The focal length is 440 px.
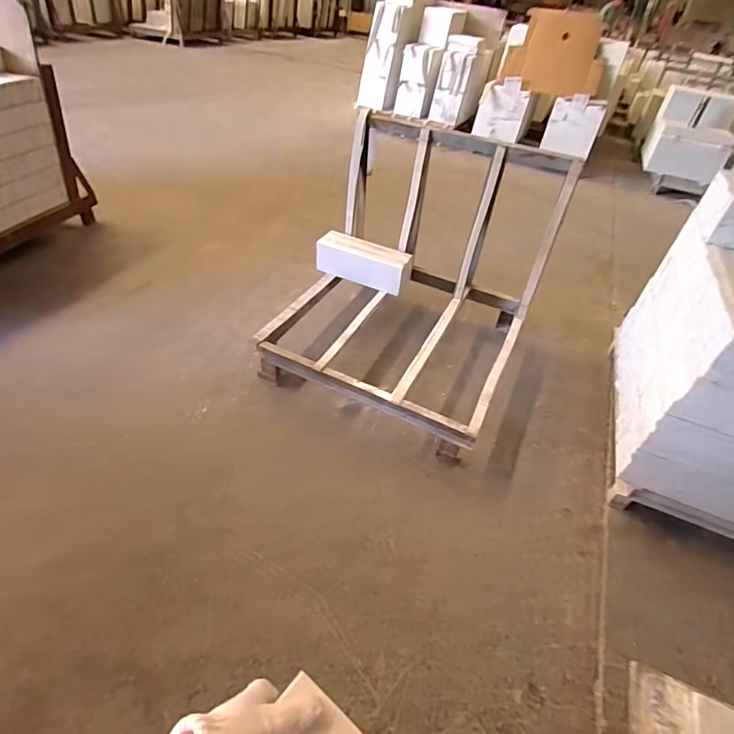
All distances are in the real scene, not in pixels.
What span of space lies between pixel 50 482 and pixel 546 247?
7.080 ft

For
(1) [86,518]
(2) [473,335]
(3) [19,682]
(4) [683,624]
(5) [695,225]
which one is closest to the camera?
(3) [19,682]

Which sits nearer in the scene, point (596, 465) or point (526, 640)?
point (526, 640)

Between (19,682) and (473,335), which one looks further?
(473,335)

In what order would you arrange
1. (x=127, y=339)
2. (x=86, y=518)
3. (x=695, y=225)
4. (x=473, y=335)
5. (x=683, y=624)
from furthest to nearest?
(x=473, y=335)
(x=127, y=339)
(x=695, y=225)
(x=86, y=518)
(x=683, y=624)

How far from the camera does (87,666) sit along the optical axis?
3.903 ft

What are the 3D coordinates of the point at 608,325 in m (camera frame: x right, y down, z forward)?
(1.408, -0.240, 2.561)

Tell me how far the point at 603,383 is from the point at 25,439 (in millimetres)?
2530

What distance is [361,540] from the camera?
1468 millimetres

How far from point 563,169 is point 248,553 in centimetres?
184.9

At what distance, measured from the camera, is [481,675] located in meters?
1.212

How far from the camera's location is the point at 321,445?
181.0 centimetres

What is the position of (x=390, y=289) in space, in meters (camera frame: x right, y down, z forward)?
(0.118, -0.379, 2.155)

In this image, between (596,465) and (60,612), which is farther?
(596,465)

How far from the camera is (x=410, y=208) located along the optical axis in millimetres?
2100

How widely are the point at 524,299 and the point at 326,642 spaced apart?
5.184ft

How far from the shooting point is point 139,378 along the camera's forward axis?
191.9 centimetres

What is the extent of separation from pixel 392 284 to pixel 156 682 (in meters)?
1.717

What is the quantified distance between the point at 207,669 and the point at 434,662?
24.75 inches

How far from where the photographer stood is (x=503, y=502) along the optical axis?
161.0 centimetres

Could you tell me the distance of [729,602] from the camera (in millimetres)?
1334

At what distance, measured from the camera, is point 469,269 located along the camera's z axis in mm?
2121

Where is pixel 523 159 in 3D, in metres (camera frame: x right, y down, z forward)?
(0.661, -0.873, 1.854)
